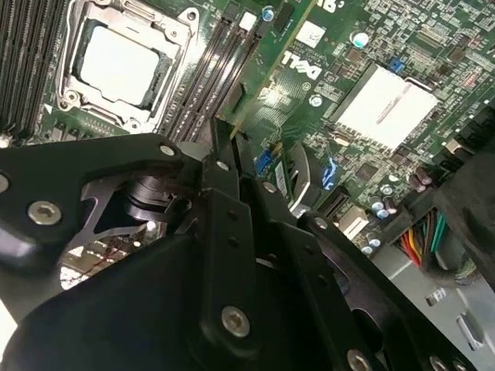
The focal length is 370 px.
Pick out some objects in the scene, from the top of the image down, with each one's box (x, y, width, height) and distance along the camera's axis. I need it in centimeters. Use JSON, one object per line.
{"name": "black RAM slot", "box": [166, 19, 63, 118], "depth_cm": 22.1}
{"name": "black RAM slot", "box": [184, 24, 84, 117], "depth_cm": 23.2}
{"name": "black RAM slot", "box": [175, 30, 70, 111], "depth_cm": 24.7}
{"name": "black RAM slot", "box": [171, 30, 71, 111], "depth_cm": 22.1}
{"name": "blue connector", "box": [389, 56, 16, 18], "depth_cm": 20.9}
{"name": "blue connector", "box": [254, 150, 18, 27], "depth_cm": 25.2}
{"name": "multicolored wire bundle", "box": [397, 209, 83, 79], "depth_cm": 24.3}

